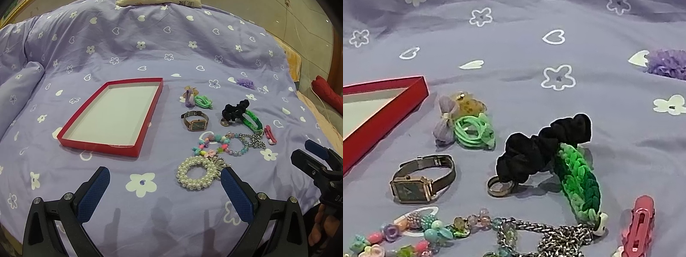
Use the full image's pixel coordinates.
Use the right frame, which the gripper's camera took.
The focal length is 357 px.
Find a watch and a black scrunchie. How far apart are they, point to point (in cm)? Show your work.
Watch: pixel (421, 178), depth ≈ 29.9 cm
Black scrunchie: pixel (543, 144), depth ≈ 27.4 cm
Offset in the image plane ≈ 10.3 cm
Depth offset = 29.9 − 27.4 = 2.5 cm
Distance = √(offset in the image plane² + depth offset²) = √(10.3² + 2.5²) = 10.6 cm
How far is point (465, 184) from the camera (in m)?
0.312
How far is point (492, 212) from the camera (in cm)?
27.8
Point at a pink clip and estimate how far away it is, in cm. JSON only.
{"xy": [638, 230], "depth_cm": 22.0}
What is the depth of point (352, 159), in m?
0.368
